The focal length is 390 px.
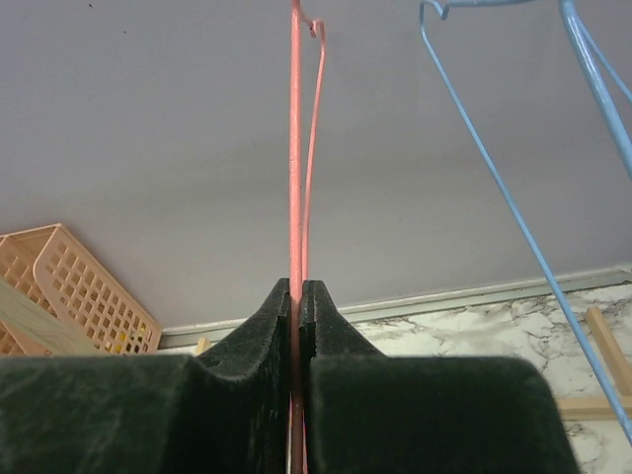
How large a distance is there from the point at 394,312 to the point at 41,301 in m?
0.533

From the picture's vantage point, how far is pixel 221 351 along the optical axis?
0.082 metres

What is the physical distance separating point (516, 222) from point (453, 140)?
175mm

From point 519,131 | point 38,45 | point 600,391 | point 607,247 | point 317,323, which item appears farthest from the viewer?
point 607,247

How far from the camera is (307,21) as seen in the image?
345 millimetres

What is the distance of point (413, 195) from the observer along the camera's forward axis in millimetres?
497

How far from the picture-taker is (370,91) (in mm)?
400

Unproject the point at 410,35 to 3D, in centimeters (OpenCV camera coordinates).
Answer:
(8.7, -19.2, 36.3)

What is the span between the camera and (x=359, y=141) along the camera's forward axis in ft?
1.449

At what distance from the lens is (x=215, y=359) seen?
75 mm

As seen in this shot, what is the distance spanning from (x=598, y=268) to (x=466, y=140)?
0.353 m

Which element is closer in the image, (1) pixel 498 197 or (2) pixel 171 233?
(1) pixel 498 197

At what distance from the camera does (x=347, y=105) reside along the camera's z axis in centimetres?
41.1

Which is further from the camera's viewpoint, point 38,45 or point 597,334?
point 597,334

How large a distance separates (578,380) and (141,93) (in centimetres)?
63.0

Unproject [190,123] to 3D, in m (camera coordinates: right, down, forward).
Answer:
(-0.140, -0.126, 0.424)

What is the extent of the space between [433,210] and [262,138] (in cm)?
24.2

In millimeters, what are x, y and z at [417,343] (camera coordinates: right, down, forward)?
(150, 158, 587)

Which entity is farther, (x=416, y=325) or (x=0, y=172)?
(x=416, y=325)

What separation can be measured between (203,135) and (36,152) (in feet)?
0.659

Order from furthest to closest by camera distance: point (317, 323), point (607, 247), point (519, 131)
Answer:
point (607, 247) → point (519, 131) → point (317, 323)

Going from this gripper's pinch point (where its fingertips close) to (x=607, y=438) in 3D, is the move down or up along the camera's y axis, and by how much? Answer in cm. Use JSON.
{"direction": "down", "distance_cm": 21.7}

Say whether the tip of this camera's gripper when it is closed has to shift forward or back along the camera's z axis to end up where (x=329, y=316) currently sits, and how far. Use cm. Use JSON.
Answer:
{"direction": "back", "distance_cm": 4.6}

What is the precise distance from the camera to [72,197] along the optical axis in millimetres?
494

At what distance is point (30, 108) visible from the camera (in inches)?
16.13

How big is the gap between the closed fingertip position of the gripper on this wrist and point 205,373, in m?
0.112

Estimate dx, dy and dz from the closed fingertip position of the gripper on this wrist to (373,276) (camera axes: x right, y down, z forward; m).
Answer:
(0.095, 0.042, 0.464)
